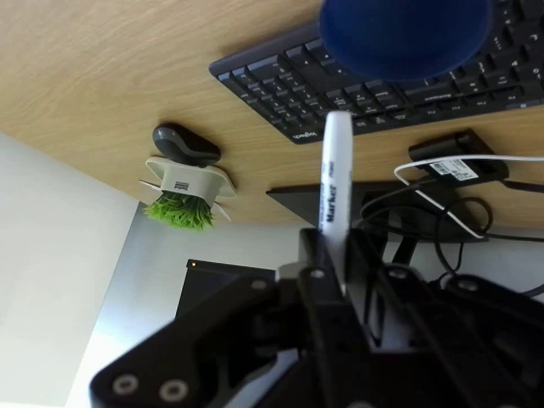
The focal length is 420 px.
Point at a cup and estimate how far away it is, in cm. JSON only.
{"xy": [406, 39], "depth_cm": 22.1}
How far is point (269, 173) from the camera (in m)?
0.64
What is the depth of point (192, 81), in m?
0.45
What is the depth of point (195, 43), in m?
0.38
